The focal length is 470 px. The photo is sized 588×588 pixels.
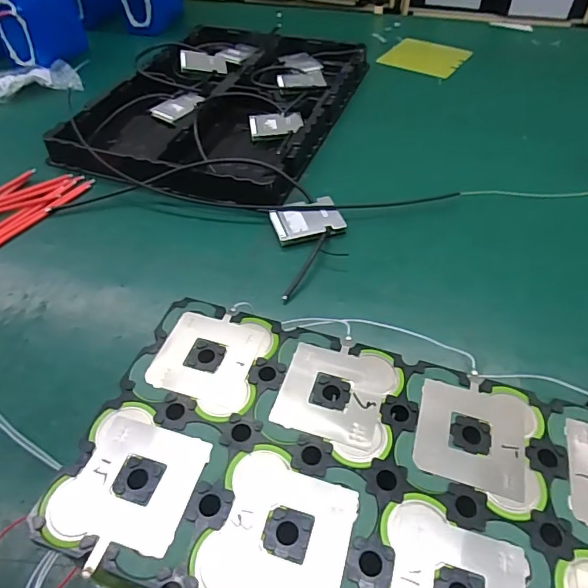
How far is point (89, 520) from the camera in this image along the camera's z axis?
0.195 meters

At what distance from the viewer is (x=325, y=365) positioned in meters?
0.249

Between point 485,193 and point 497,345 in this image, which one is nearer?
point 497,345

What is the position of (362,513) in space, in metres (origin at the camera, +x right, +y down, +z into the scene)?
(0.029, 0.092, 0.198)

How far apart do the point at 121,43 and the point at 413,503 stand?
107.0cm

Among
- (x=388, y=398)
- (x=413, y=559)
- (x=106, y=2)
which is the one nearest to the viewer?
(x=413, y=559)

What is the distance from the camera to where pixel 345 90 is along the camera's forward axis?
2.469ft

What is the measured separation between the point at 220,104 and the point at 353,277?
1.293ft

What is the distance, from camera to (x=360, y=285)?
1.644 ft

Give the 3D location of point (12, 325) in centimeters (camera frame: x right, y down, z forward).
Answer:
(-27.7, 3.1, 46.5)

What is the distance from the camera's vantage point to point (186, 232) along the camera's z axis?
56.6 centimetres

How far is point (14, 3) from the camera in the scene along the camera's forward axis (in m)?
0.762

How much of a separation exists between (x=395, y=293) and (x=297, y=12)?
85.6 cm

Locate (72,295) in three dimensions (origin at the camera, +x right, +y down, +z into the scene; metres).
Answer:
(-0.234, 0.002, 0.499)

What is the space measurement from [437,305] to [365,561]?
0.324m

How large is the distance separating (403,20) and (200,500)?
3.640 ft

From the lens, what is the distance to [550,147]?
69.3cm

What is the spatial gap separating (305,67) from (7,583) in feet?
2.695

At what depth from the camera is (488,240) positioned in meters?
0.534

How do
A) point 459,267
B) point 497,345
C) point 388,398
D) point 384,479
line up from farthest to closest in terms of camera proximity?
point 459,267 → point 497,345 → point 388,398 → point 384,479

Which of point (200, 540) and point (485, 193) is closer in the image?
point (200, 540)

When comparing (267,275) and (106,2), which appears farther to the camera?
(106,2)

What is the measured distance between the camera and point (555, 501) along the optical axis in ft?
0.673
